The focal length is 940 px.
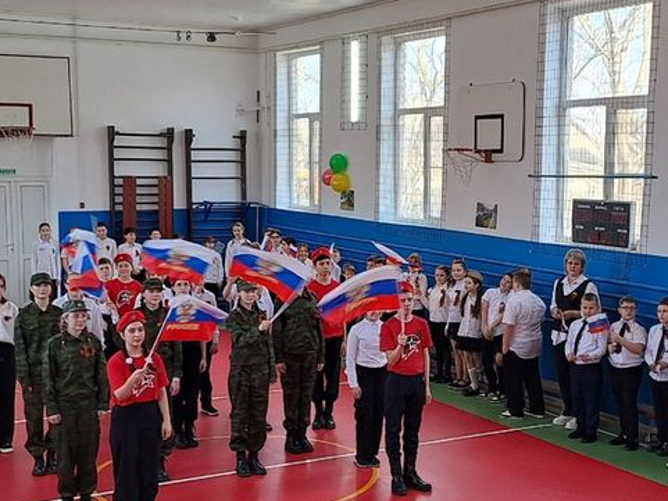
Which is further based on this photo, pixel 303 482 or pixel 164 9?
pixel 164 9

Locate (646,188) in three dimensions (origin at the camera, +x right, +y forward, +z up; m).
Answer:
(3.35, 10.10, 0.67)

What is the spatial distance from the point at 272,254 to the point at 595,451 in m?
3.81

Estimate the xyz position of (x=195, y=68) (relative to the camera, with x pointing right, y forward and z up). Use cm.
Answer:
(-259, 1762, 339)

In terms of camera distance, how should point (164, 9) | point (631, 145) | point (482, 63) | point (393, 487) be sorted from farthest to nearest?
point (164, 9), point (482, 63), point (631, 145), point (393, 487)

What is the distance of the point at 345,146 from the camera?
15404mm

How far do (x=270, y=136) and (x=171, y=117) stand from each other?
1862 millimetres

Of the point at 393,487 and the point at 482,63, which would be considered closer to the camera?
the point at 393,487

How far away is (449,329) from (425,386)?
13.1 ft

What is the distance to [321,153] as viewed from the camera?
16115mm

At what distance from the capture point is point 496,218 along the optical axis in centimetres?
1217

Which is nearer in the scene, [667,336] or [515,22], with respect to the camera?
[667,336]

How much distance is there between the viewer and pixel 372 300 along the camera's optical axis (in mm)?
7966

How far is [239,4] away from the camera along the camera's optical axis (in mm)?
14548

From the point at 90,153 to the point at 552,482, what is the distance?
11257 millimetres

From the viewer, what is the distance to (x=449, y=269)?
1250 cm

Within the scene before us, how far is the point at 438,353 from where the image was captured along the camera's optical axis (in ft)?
40.8

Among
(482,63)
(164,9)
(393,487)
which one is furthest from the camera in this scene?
(164,9)

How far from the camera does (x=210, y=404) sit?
34.8 feet

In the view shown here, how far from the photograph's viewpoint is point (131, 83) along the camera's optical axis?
17.1 metres

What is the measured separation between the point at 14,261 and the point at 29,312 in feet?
29.9

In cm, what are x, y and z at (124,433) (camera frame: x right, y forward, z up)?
(-150, 670, -131)

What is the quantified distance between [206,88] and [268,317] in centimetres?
997
